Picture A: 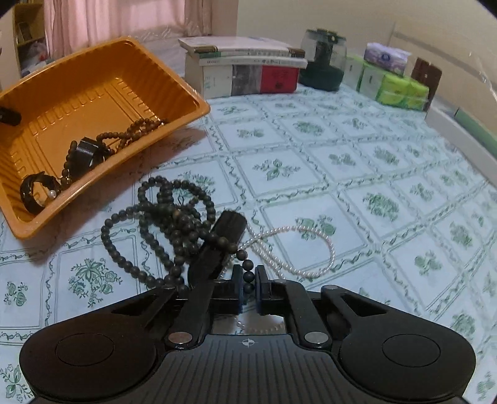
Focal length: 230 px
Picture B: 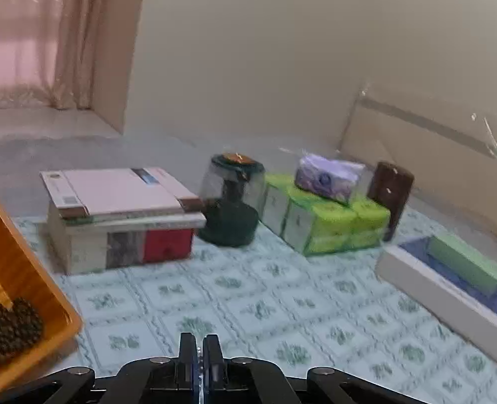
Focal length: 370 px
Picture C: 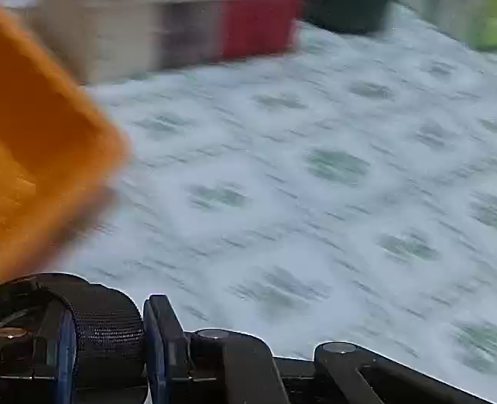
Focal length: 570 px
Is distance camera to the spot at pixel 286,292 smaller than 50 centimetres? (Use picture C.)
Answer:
Yes
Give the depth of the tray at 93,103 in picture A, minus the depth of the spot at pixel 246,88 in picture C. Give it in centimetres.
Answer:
-23.6 centimetres
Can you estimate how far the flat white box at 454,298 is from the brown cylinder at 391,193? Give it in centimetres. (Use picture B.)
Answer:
About 37.2 centimetres
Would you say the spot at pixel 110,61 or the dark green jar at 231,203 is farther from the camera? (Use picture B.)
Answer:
The spot at pixel 110,61
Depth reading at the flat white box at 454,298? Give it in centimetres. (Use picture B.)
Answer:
About 60.9 centimetres
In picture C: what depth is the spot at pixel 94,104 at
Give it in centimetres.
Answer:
About 33.3 centimetres
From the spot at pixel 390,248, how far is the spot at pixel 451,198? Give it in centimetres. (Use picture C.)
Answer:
About 8.3 centimetres
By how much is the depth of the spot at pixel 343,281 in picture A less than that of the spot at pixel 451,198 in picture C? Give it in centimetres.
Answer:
24.2 centimetres
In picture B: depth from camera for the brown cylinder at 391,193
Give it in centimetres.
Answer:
About 92.5 centimetres
